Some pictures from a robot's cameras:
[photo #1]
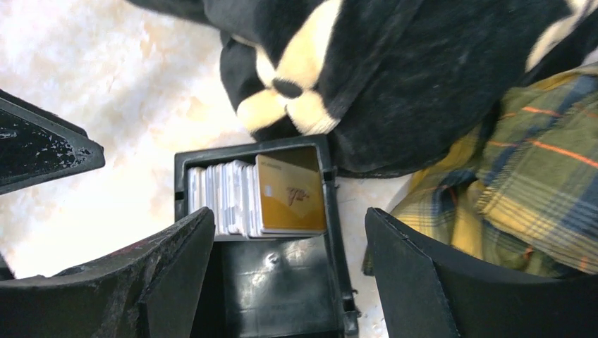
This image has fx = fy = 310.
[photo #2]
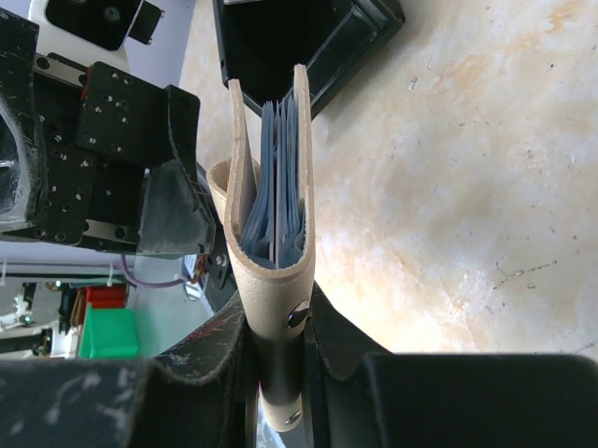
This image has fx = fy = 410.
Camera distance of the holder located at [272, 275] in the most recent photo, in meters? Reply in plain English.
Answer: The distance from the camera to the holder located at [272, 275] in the most recent photo comes out to 0.081 m.
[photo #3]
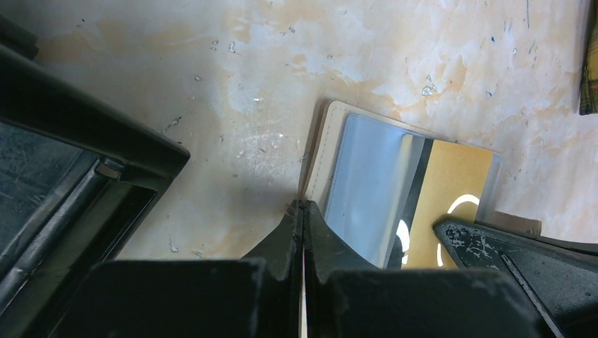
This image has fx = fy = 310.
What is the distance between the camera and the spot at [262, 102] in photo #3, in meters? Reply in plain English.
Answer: The spot at [262, 102] in photo #3 sits 0.134 m from the camera.
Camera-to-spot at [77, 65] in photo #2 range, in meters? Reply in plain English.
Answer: The distance from the camera to the spot at [77, 65] in photo #2 comes out to 0.216 m.
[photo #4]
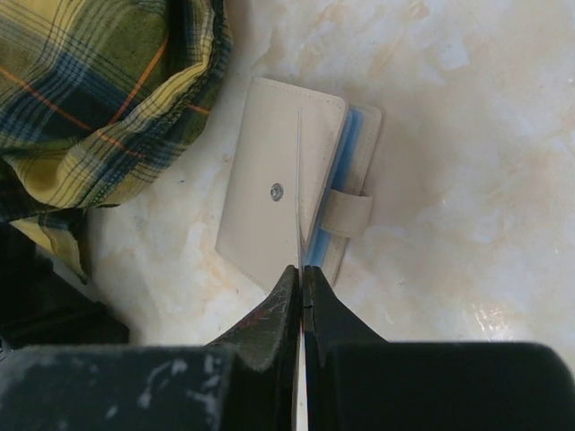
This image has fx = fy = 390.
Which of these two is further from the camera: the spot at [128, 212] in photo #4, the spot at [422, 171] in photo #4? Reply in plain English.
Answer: Between the spot at [128, 212] in photo #4 and the spot at [422, 171] in photo #4, the more distant from the lens is the spot at [128, 212] in photo #4.
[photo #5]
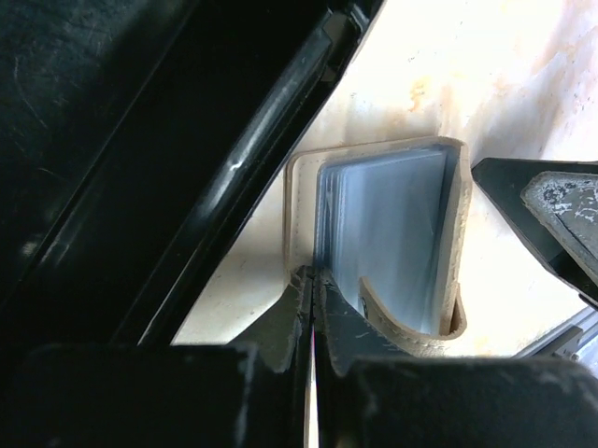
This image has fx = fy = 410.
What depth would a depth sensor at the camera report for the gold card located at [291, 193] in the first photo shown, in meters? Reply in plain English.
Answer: From the lens, the gold card located at [291, 193] in the first photo shown is about 0.253 m away.
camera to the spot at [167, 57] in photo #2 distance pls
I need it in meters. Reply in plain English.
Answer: The distance from the camera to the spot at [167, 57] in photo #2 comes out to 0.672 m.
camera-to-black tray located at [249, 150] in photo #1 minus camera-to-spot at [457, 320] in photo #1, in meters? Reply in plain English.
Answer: From the viewpoint, the black tray located at [249, 150] in photo #1 is farther than the spot at [457, 320] in photo #1 by approximately 0.164 m.
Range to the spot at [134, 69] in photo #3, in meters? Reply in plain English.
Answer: The spot at [134, 69] in photo #3 is at a depth of 0.110 m.
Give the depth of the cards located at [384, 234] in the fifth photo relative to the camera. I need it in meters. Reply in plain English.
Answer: The depth at the cards located at [384, 234] in the fifth photo is 0.165 m.
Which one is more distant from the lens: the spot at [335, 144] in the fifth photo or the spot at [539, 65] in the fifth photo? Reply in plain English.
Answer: Between the spot at [335, 144] in the fifth photo and the spot at [539, 65] in the fifth photo, the greater distance from the camera belongs to the spot at [539, 65] in the fifth photo.
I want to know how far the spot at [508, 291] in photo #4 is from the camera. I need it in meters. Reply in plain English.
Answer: Seen from the camera, the spot at [508, 291] in photo #4 lies at a depth of 0.170 m.
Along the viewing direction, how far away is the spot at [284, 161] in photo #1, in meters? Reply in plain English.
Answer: The camera is separated from the spot at [284, 161] in photo #1 by 0.252 m.
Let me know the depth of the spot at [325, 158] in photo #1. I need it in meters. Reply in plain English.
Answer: The camera is separated from the spot at [325, 158] in photo #1 by 0.226 m.
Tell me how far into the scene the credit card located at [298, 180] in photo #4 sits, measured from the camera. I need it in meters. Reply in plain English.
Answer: From where the picture was taken, the credit card located at [298, 180] in photo #4 is about 0.192 m away.
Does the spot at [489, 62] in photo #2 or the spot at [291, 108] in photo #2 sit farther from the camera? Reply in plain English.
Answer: Comparing the spot at [489, 62] in photo #2 with the spot at [291, 108] in photo #2, the object at greater depth is the spot at [489, 62] in photo #2.
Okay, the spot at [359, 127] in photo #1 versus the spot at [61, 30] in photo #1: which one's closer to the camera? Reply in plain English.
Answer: The nearer to the camera, of the spot at [359, 127] in photo #1 and the spot at [61, 30] in photo #1, is the spot at [359, 127] in photo #1.
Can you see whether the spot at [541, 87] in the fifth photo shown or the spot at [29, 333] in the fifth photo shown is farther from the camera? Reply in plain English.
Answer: Between the spot at [29, 333] in the fifth photo shown and the spot at [541, 87] in the fifth photo shown, the one that lies farther from the camera is the spot at [541, 87] in the fifth photo shown.
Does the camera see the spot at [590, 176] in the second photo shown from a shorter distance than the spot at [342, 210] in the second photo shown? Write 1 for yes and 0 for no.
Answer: 1
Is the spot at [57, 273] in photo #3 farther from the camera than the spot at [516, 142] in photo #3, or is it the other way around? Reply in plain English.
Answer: For the spot at [57, 273] in photo #3 versus the spot at [516, 142] in photo #3, the deeper object is the spot at [516, 142] in photo #3.
